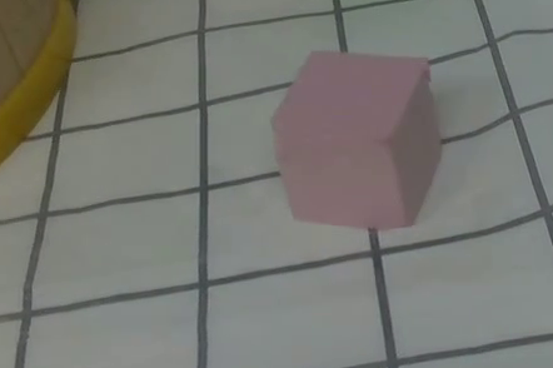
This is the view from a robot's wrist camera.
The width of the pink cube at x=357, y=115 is 5 cm.
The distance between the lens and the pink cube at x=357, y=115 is 31 cm.
